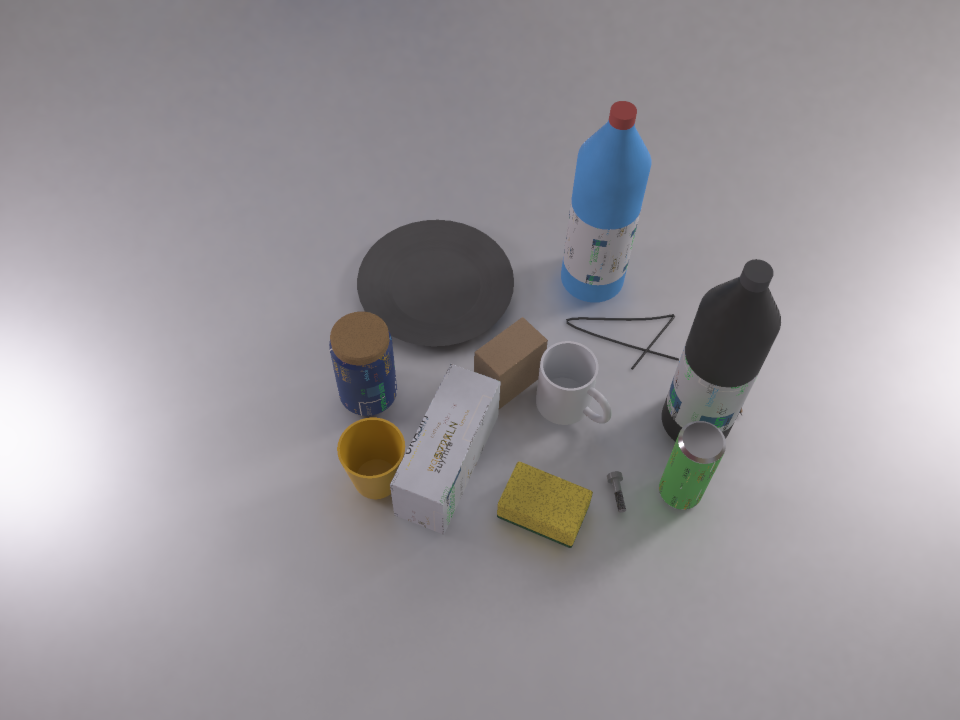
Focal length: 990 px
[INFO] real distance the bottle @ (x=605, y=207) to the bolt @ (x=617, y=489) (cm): 34
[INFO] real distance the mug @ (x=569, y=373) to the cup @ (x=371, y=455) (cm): 27
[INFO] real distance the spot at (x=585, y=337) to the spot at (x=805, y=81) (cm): 63
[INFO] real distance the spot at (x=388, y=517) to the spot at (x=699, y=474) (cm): 37
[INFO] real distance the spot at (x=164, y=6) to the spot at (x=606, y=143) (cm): 92
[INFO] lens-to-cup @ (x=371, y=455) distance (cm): 121
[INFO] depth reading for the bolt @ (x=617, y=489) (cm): 119
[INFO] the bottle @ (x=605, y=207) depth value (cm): 119
